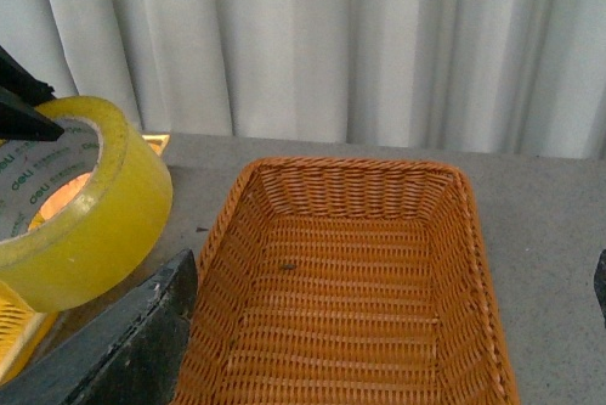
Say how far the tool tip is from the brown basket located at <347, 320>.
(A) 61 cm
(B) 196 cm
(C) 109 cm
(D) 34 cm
D
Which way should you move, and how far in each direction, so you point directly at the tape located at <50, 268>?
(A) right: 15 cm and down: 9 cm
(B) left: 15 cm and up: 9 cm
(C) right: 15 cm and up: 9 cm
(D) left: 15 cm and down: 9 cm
D
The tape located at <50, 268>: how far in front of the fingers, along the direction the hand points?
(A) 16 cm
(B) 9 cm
B
